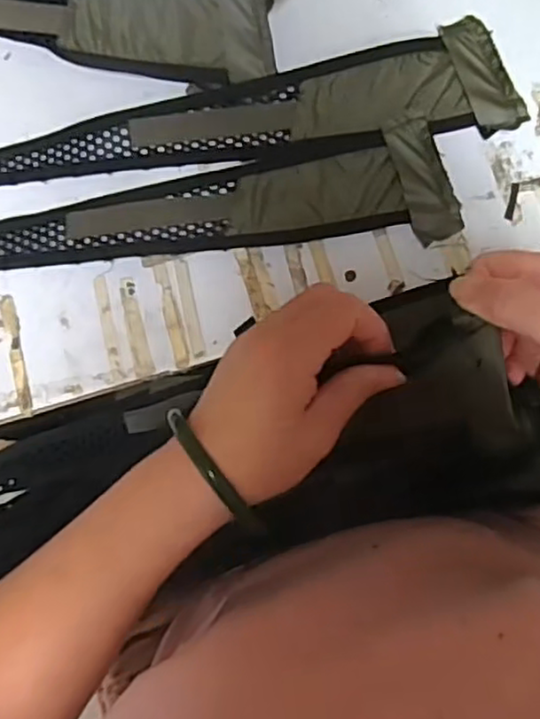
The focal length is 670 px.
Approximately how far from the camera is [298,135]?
479mm

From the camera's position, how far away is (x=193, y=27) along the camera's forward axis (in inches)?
18.36

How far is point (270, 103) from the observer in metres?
0.482

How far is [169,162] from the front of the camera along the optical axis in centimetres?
49.5

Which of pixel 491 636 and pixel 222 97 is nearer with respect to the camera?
pixel 491 636

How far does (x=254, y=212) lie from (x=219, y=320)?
0.268 feet

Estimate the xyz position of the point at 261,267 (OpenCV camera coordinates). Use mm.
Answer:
(-6, -68, 480)

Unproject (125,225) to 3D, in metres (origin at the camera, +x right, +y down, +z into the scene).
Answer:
(-0.105, -0.100, 0.492)

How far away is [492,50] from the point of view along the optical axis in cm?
46.2

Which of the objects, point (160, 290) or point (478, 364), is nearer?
point (478, 364)

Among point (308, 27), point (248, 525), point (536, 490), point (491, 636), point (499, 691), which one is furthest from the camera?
point (308, 27)

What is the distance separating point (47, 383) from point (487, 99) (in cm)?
37.5

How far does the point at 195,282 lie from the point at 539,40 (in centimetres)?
31.0

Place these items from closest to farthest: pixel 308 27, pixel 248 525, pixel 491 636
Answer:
pixel 491 636 < pixel 248 525 < pixel 308 27

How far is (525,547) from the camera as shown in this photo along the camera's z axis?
1.451 ft

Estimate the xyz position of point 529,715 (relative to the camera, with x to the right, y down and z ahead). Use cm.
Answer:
(8.9, 12.0, 23.8)

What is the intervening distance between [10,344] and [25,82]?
202mm

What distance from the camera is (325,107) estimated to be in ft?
1.547

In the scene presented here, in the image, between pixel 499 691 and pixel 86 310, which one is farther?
pixel 86 310

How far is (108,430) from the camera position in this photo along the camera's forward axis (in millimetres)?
524

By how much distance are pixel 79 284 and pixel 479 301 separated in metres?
0.302

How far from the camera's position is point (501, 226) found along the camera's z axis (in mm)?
462

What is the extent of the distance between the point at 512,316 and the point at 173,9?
0.337 metres
